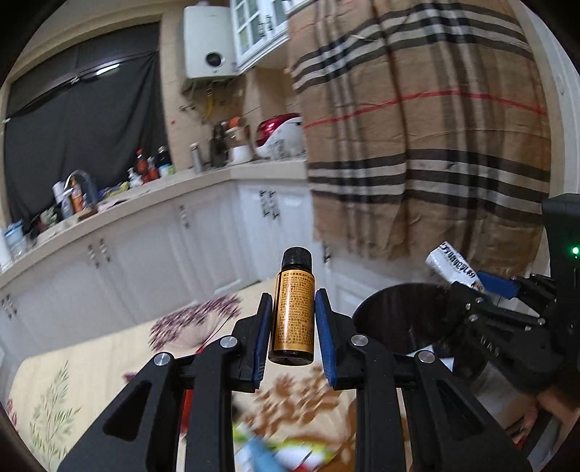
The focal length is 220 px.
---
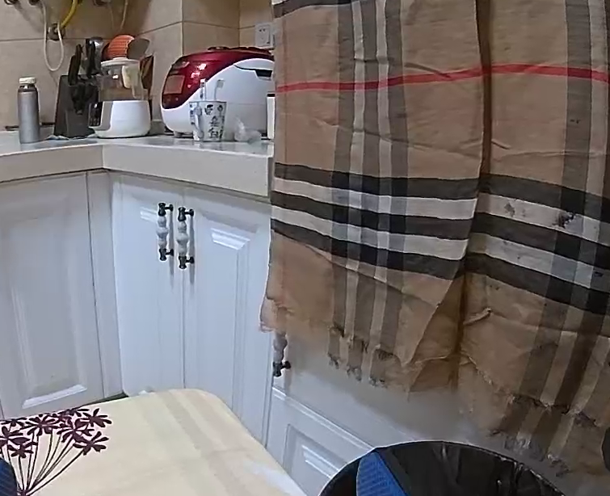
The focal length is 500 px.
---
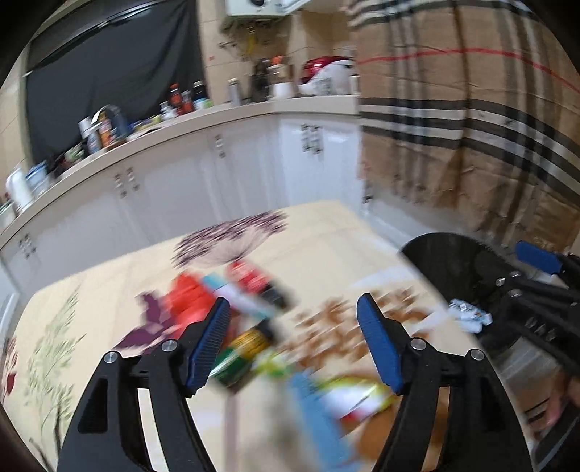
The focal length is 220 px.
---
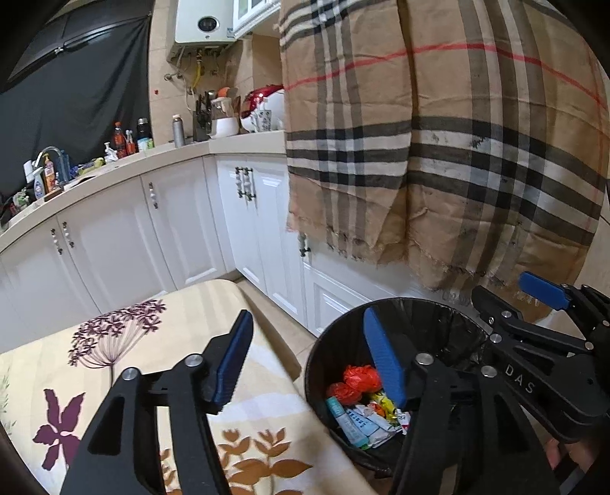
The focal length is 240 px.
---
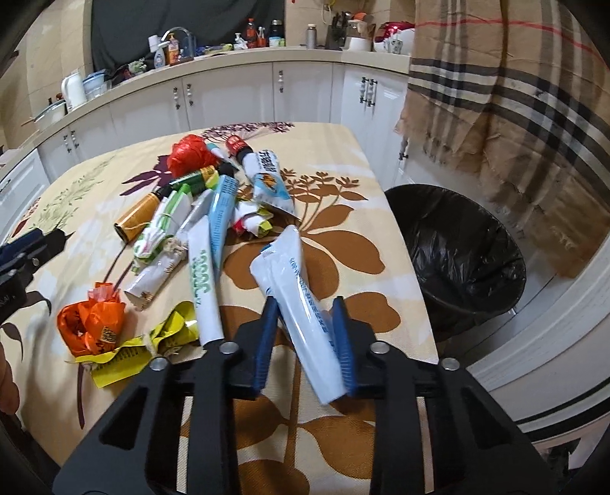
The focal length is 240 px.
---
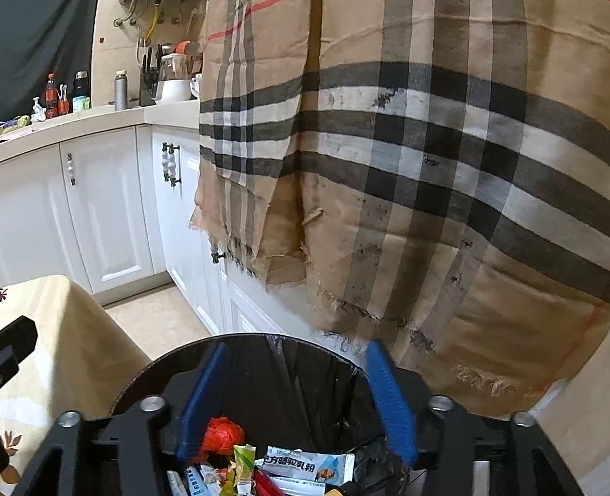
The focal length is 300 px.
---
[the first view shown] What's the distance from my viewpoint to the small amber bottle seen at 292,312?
The small amber bottle seen at 292,312 sits about 11.1 centimeters away.
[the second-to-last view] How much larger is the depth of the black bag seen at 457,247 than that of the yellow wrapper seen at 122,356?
29.4 centimeters.
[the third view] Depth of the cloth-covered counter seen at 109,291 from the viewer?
It's about 23.7 centimeters away.
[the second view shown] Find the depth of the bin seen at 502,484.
Somewhere near 46.0 centimeters.
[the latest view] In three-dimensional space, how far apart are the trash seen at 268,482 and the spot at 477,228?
The distance is about 30.4 centimeters.
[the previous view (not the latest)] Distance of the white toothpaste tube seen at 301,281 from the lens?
11.6 centimeters from the camera.
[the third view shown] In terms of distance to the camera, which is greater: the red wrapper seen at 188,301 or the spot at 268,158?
The spot at 268,158, by depth.
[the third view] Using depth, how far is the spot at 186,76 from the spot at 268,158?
It comes to 92.4 centimeters.
